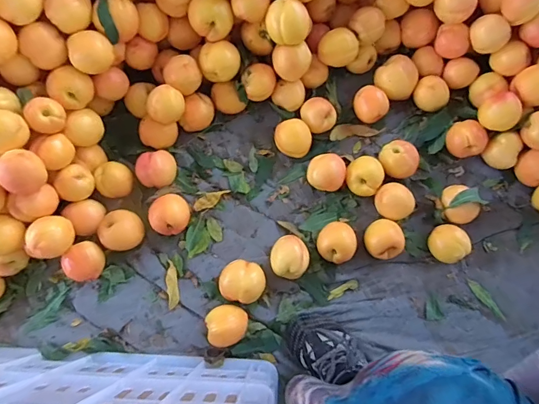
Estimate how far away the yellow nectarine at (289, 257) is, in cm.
65.3
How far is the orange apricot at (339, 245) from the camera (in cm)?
66.2
